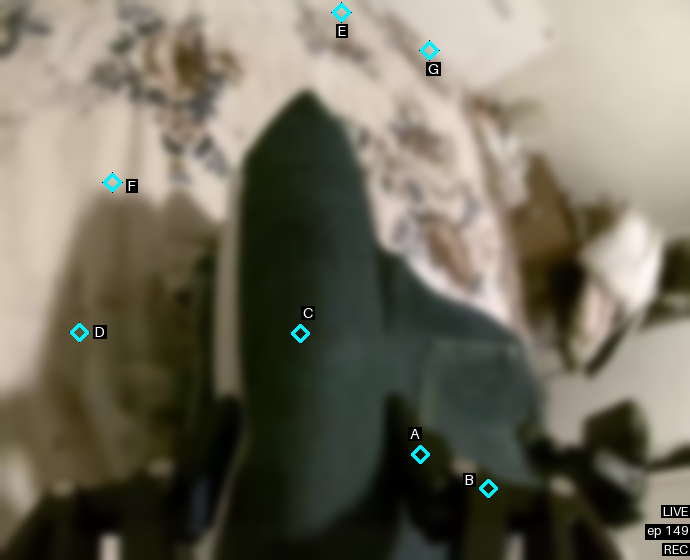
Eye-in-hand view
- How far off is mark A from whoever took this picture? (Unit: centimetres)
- Around 8.3 cm.
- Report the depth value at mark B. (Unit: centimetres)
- Around 6.6 cm.
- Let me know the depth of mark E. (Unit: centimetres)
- Around 59.3 cm.
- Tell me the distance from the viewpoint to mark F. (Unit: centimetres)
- Around 20.1 cm.
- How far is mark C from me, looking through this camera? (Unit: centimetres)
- Around 9.8 cm.
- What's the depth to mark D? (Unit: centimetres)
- Around 16.3 cm.
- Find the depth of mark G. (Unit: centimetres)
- Around 99.5 cm.
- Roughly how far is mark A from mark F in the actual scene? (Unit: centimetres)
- Around 25.0 cm.
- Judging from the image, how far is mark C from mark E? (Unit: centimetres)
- Around 78.3 cm.
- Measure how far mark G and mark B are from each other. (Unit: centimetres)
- Around 129.3 cm.
